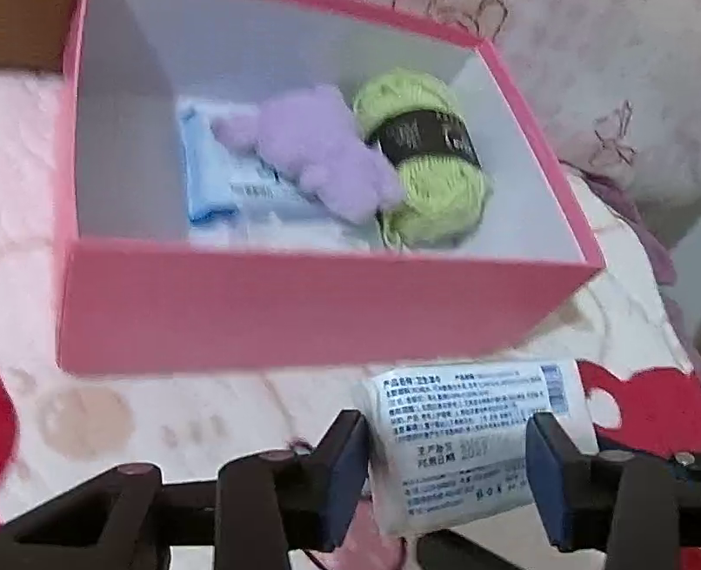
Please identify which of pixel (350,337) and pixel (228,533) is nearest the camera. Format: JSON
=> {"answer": "pixel (228,533)"}
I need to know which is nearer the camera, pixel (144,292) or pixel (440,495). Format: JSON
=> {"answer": "pixel (440,495)"}
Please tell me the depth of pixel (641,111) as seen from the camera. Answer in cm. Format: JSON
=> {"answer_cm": 55.0}
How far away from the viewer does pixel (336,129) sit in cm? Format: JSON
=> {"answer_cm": 39.1}
